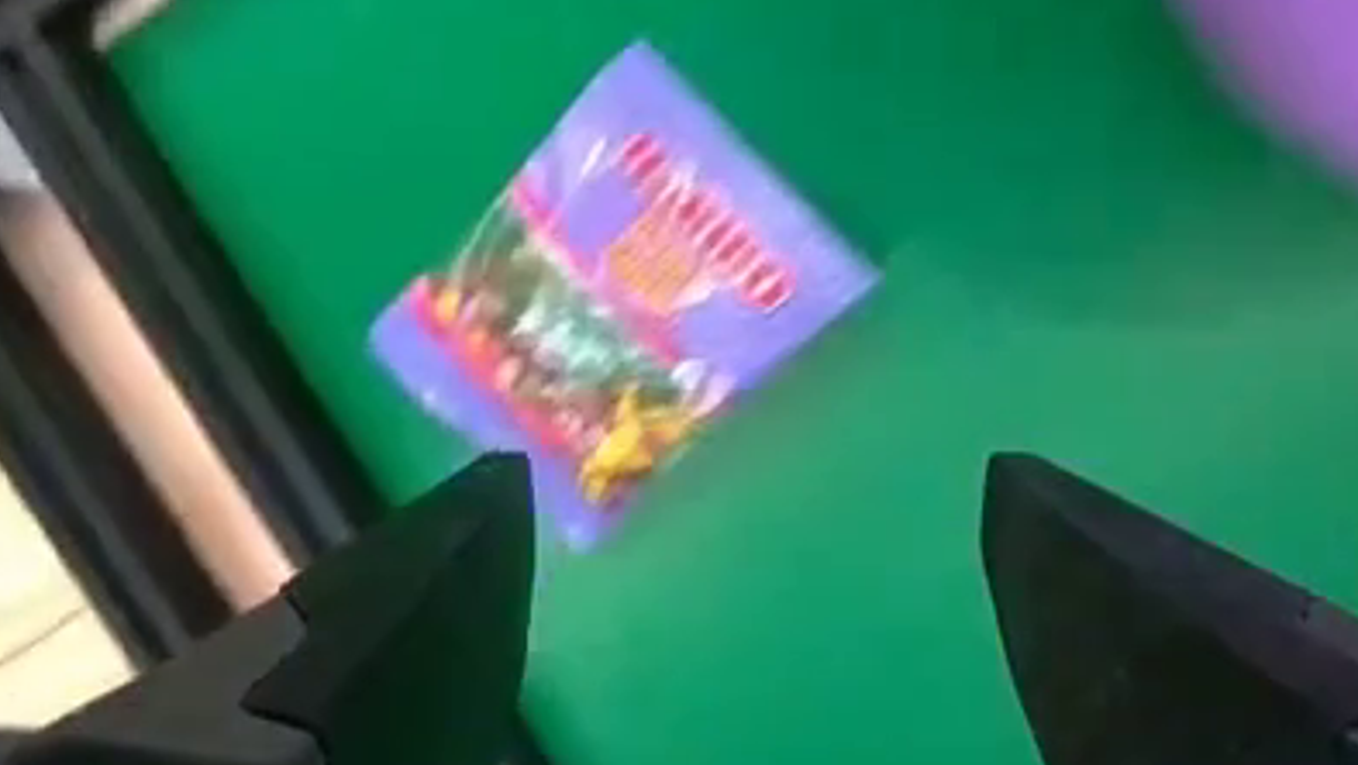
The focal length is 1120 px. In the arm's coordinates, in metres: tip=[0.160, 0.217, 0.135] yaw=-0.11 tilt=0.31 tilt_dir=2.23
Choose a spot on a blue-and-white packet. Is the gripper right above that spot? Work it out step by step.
Blue-and-white packet: pixel (618, 280)
Going straight down, the gripper lands at: (861, 321)
Gap right in the image ≈ -0.051 m
Gap up in the image ≈ 0.009 m
Image right, in the arm's axes = (cos(yaw), sin(yaw)) = (cos(-0.11), sin(-0.11)) = (0.994, -0.110)
Image up, in the arm's axes = (-sin(yaw), cos(yaw)) = (0.110, 0.994)
Move = gap right × image right + gap up × image up = -0.051 × (0.994, -0.110) + 0.009 × (0.110, 0.994) = (-0.050, 0.015) m
New position = tip + move = (0.160, 0.217) + (-0.050, 0.015) = (0.110, 0.232) m
Length of the move = √((-0.050)² + 0.015²) = 0.052 m
Lined up (within 0.02 m)? 0.052 ≥ 0.02, so no
